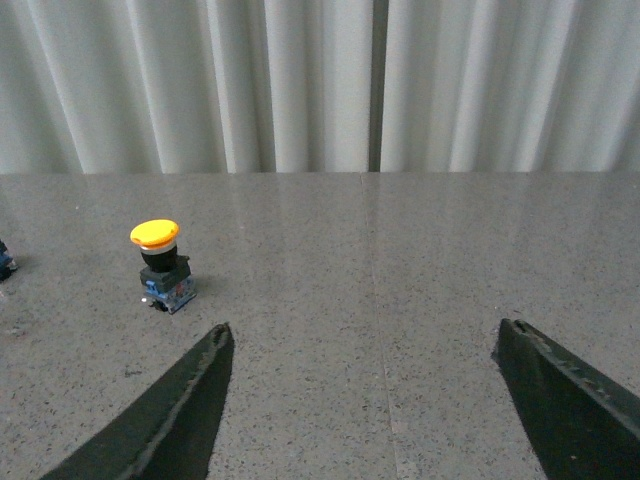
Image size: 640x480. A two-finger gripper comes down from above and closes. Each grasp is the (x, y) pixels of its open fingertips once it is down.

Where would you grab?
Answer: [[125, 269], [196, 253]]

